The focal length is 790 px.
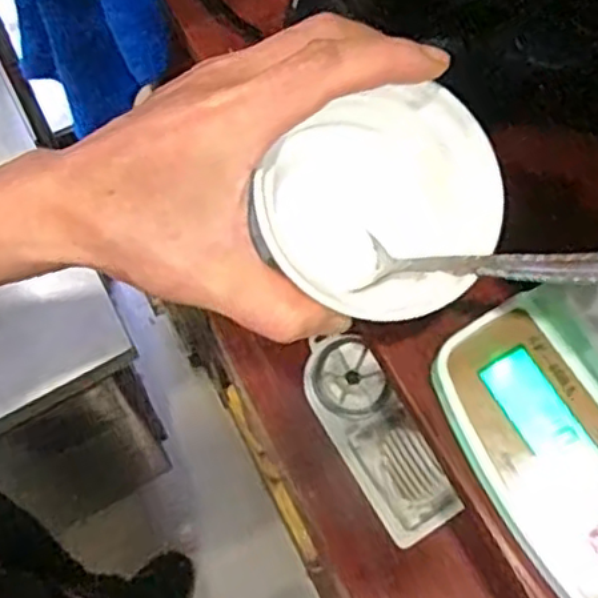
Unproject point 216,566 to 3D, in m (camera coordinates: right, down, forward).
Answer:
(-0.148, 0.464, 1.491)

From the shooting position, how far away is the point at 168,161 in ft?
0.899

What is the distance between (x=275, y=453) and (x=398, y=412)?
0.670m

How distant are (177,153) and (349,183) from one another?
4.12 inches

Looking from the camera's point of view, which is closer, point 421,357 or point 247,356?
point 421,357

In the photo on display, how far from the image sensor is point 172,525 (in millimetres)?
1512

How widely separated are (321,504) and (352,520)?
5.7 centimetres

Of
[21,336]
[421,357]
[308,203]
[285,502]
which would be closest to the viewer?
[308,203]

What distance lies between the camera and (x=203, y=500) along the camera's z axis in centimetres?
151.7

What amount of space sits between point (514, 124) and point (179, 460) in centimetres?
121.2

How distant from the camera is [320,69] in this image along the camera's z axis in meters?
0.259

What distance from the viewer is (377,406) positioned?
731 mm

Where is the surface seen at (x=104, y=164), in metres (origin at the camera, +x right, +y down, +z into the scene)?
(-0.071, -0.049, 0.284)

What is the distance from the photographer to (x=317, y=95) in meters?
0.262

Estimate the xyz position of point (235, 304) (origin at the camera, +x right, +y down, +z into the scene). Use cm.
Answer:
(-2.3, 0.1, 28.8)

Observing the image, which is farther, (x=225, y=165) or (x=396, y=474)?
(x=396, y=474)

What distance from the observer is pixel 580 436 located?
370 mm

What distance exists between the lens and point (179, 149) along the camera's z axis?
0.272 meters

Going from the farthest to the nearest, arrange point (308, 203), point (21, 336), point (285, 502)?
point (285, 502)
point (21, 336)
point (308, 203)

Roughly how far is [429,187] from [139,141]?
14.4 centimetres

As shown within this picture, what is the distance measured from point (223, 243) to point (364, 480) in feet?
1.530

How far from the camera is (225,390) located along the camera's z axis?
4.608ft

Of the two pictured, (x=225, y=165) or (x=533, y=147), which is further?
(x=533, y=147)
